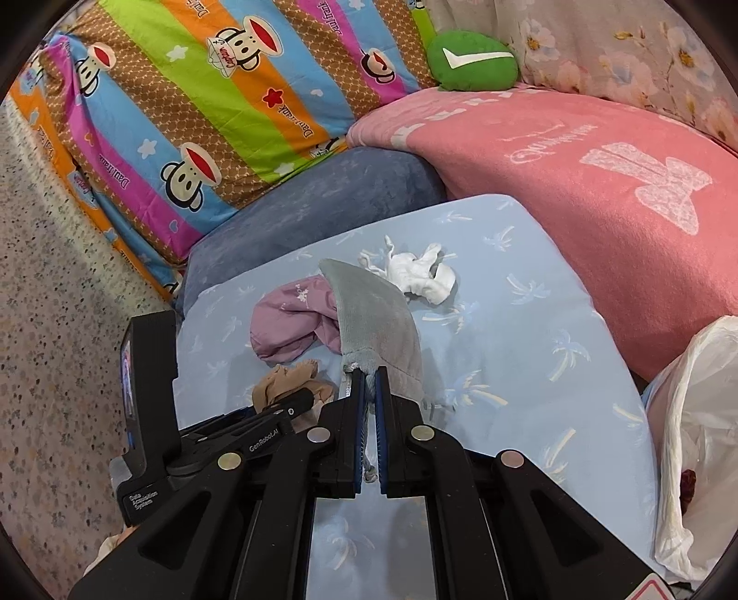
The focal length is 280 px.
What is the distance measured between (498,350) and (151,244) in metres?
0.995

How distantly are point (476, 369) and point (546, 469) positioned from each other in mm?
108

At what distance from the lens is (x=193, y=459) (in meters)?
0.105

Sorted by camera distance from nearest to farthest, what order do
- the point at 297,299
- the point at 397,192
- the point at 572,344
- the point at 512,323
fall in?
the point at 572,344 → the point at 512,323 → the point at 297,299 → the point at 397,192

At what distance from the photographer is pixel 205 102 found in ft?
1.832

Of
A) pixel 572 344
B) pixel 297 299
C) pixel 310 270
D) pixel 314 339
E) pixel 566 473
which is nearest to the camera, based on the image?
pixel 566 473

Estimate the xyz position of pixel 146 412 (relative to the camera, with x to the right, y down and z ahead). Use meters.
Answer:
(-0.110, 0.050, 0.102)

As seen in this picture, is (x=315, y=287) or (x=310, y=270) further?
(x=310, y=270)

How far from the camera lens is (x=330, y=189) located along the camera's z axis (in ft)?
2.233

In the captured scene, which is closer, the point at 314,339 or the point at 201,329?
the point at 314,339

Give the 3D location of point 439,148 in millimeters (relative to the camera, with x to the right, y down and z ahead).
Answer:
(144, -342, 525)

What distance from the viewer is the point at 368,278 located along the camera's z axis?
176 mm

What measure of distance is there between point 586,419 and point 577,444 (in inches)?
0.87

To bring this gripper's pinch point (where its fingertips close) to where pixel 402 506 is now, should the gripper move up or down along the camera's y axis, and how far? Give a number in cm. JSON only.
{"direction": "down", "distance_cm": 11.2}

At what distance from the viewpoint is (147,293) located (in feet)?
2.343

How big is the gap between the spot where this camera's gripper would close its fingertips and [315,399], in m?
0.125

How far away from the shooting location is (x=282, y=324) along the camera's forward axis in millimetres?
313

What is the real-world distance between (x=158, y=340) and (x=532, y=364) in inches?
10.61

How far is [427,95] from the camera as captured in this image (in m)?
0.816

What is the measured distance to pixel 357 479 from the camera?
0.067 m

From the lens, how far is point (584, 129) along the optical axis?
36.5 centimetres

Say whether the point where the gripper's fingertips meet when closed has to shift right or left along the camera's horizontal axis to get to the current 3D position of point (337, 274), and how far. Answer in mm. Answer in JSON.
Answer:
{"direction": "left", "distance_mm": 20}

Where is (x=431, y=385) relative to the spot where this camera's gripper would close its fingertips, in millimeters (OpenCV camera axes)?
(51, 29, 112)

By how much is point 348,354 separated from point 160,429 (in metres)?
0.106

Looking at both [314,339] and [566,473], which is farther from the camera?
[314,339]

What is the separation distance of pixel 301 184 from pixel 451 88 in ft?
2.300

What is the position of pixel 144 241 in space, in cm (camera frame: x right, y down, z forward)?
(-73.8, -22.6, 69.3)
